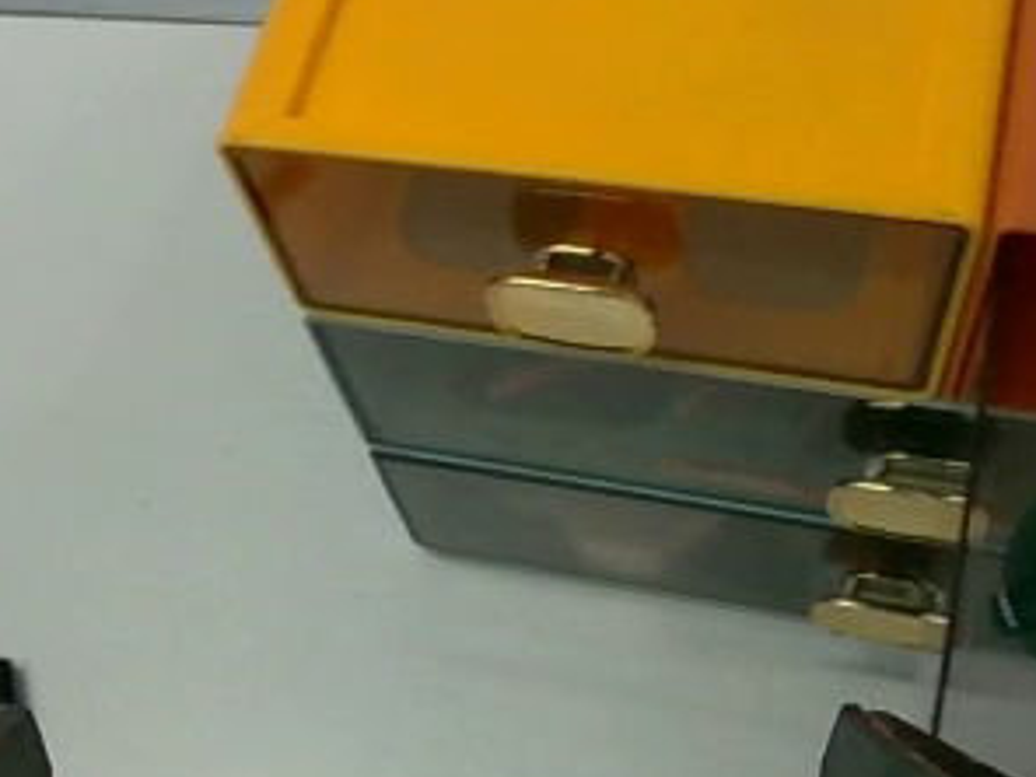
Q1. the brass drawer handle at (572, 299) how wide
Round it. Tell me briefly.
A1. Somewhere near 2 centimeters.

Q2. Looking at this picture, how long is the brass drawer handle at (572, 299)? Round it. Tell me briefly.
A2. close to 4 centimeters

